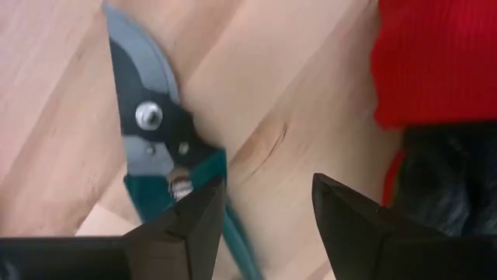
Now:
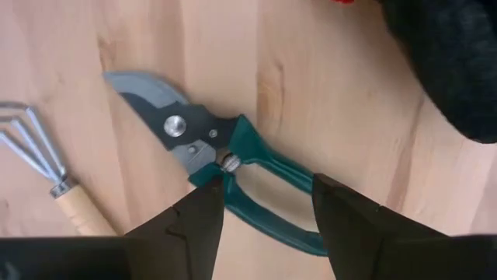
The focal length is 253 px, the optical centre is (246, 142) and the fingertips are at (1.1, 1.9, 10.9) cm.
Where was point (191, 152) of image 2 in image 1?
[147, 153]
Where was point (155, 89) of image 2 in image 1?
[154, 59]
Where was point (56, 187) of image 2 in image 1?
out of view
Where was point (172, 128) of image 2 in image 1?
[143, 115]
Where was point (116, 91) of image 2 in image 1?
[106, 32]
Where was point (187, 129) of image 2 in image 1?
[159, 128]
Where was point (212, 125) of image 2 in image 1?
[186, 137]
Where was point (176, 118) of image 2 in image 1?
[155, 108]
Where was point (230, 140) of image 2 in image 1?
[196, 165]
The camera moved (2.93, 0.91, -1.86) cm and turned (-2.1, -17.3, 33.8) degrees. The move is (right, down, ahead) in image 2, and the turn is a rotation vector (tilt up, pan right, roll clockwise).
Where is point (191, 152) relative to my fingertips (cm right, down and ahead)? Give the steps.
Same point in image 1: (147, 153)
Lens distortion: small
With the camera's turn undone = (147, 153) rotated by (2.1, 17.3, -33.8) degrees = (243, 172)
Shift in x = 243 − 191 = 52 px
Pixels from centre = 243 − 246 = -3 px
Depth = (focal length × move right − pixels from centre × move ahead) ÷ shift = (253 × 2.93 − (-3) × (-1.86)) ÷ 52 = (741.29 − 5.58) ÷ 52 = 735.71 ÷ 52 = 14.1 cm
Right of the camera = (x − centre x) × depth ÷ focal length = (191 − 246) × 14.1 ÷ 253 = -3.1 cm
Down from the camera = (y − centre y) × depth ÷ focal length = (152 − 142) × 14.1 ÷ 253 = 0.6 cm
Offset = (right, down, depth) − fingertips = (-3.1, 0.6, 14.1) − (1.1, 1.9, 10.9) = (-4.2, -1.3, 3.2) cm
Between the fingers? no
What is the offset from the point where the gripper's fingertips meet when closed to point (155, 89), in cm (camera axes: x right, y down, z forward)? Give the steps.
Same point in image 1: (154, 59)
Lens distortion: small
With the camera's turn undone = (154, 59) rotated by (2.1, 17.3, -33.8) degrees = (199, 96)
Shift in x = 199 − 155 = 44 px
Pixels from centre = 199 − 246 = -47 px
Depth = (focal length × move right − pixels from centre × move ahead) ÷ shift = (253 × 2.93 − (-47) × (-1.86)) ÷ 44 = (741.29 − 87.42) ÷ 44 = 653.87 ÷ 44 = 14.9 cm
Right of the camera = (x − centre x) × depth ÷ focal length = (155 − 246) × 14.9 ÷ 253 = -5.4 cm
Down from the camera = (y − centre y) × depth ÷ focal length = (89 − 142) × 14.9 ÷ 253 = -3.1 cm
Offset = (right, down, depth) − fingertips = (-5.4, -3.1, 14.9) − (1.1, 1.9, 10.9) = (-6.5, -5.0, 4.0) cm
Between the fingers? no
